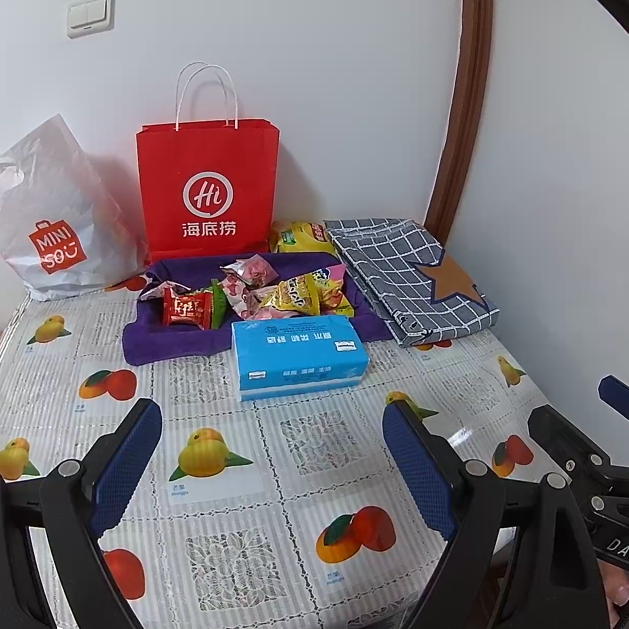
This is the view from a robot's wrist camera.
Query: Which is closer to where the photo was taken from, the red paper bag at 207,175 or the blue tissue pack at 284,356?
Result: the blue tissue pack
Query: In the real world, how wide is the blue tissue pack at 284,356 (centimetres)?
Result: 9.3 centimetres
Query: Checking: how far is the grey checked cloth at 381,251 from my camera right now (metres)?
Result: 0.621 metres
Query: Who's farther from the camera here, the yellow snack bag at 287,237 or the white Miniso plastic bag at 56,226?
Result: the yellow snack bag
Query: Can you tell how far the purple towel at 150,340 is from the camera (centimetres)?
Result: 39.0 centimetres
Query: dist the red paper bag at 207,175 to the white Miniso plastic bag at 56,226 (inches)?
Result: 10.4 inches
